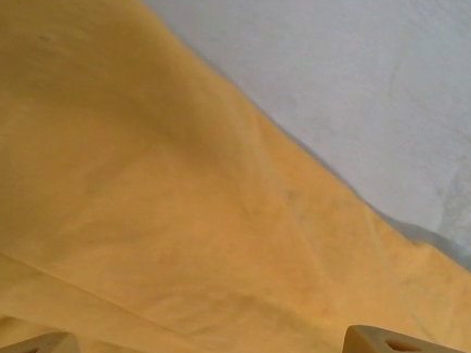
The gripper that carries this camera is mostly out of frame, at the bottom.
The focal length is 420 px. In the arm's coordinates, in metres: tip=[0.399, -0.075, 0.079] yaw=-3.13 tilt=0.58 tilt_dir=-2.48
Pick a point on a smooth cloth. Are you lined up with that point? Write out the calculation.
Smooth cloth: at (133, 218)
Where the gripper would land: (135, 281)
Gap right in the image ≈ -0.002 m
Gap up in the image ≈ 0.021 m
Image right, in the arm's axes = (cos(yaw), sin(yaw)) = (cos(-3.13), sin(-3.13)) = (-1.000, -0.012)
Image up, in the arm's axes = (-sin(yaw), cos(yaw)) = (0.012, -1.000)
Move = gap right × image right + gap up × image up = -0.002 × (-1.000, -0.012) + 0.021 × (0.012, -1.000) = (0.002, -0.021) m
Goal = tip + move = (0.399, -0.075) + (0.002, -0.021) = (0.401, -0.096) m
Distance to move = √(0.002² + (-0.021)²) = 0.021 m
Lined up (within 0.02 m)? 0.021 ≥ 0.02, so no
